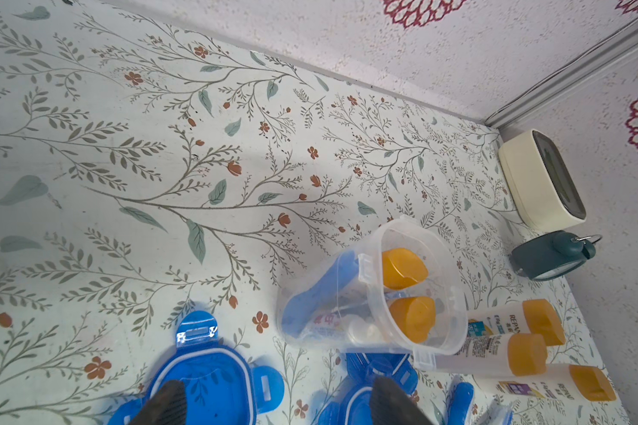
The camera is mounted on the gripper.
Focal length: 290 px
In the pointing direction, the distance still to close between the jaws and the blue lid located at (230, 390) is 89 mm.
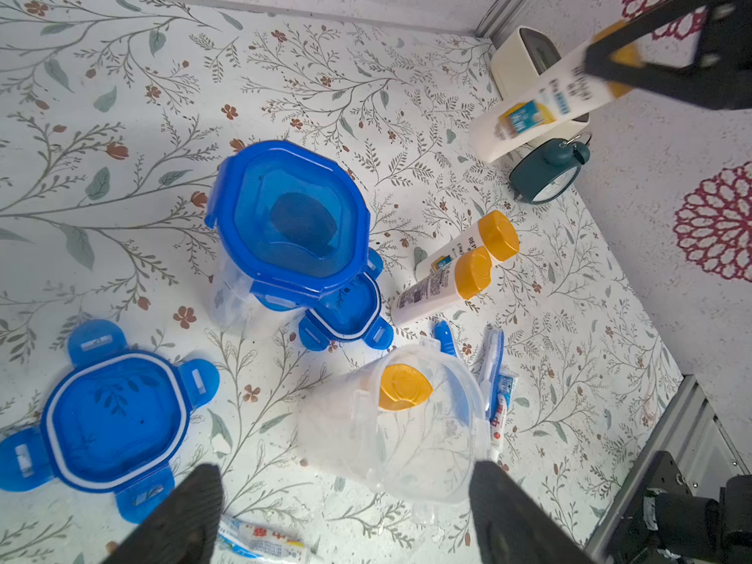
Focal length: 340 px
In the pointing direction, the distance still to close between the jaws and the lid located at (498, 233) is 224 mm.
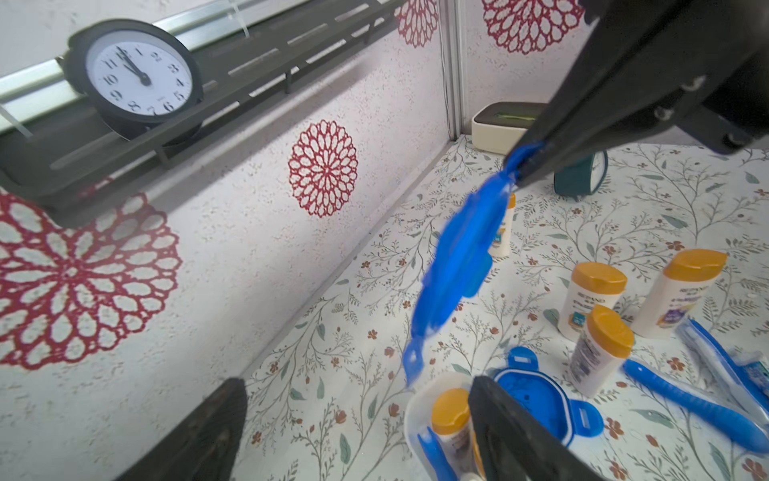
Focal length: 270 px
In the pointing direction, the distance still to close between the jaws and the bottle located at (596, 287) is 169 mm.
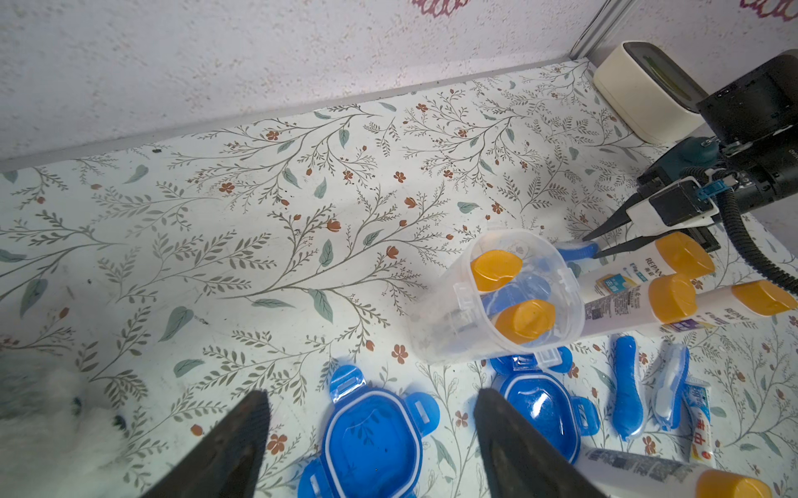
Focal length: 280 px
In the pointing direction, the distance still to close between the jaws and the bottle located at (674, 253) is 169 mm.
